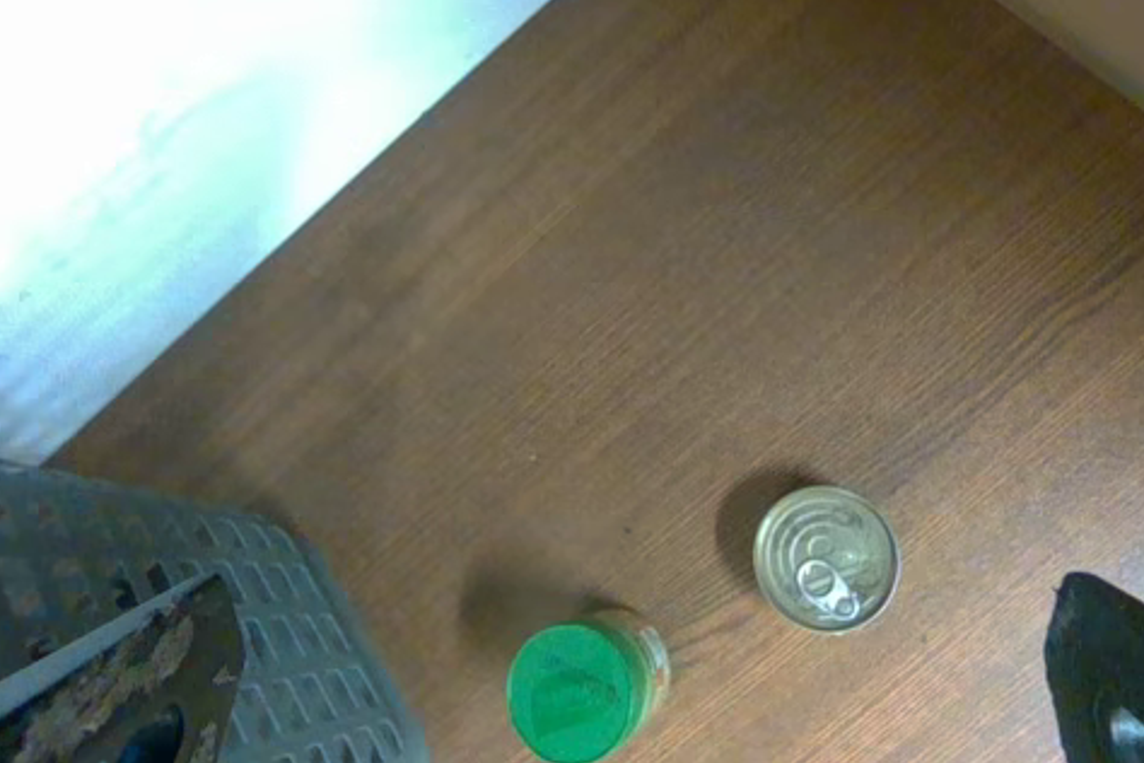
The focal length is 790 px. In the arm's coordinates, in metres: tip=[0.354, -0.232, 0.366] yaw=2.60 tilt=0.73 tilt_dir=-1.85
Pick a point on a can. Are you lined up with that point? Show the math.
Can: pixel (824, 558)
Going straight down, the gripper lands at: (800, 559)
Error right in the image ≈ 0.013 m
Error up in the image ≈ 0.001 m
Image right, in the arm's axes = (cos(yaw), sin(yaw)) = (cos(2.60), sin(2.60)) = (-0.857, 0.516)
Image up, in the arm's axes = (-sin(yaw), cos(yaw)) = (-0.516, -0.857)
Move = error right × image right + error up × image up = 0.013 × (-0.857, 0.516) + 0.001 × (-0.516, -0.857) = (-0.012, 0.006) m
Target = tip + move = (0.354, -0.232) + (-0.012, 0.006) = (0.342, -0.226) m
Length of the move = √((-0.012)² + 0.006²) = 0.013 m
Lined up (within 0.02 m)? 0.013 < 0.02, so yes
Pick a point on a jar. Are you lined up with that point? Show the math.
Jar: pixel (580, 686)
Going straight down, the gripper lands at: (800, 559)
Error right in the image ≈ -0.105 m
Error up in the image ≈ -0.058 m
Image right, in the arm's axes = (cos(yaw), sin(yaw)) = (cos(2.60), sin(2.60)) = (-0.857, 0.516)
Image up, in the arm's axes = (-sin(yaw), cos(yaw)) = (-0.516, -0.857)
Move = error right × image right + error up × image up = -0.105 × (-0.857, 0.516) + (-0.058) × (-0.516, -0.857) = (0.120, -0.004) m
Target = tip + move = (0.354, -0.232) + (0.120, -0.004) = (0.474, -0.236) m
Length of the move = √(0.120² + (-0.004)²) = 0.120 m
Lined up (within 0.02 m)? 0.120 ≥ 0.02, so no
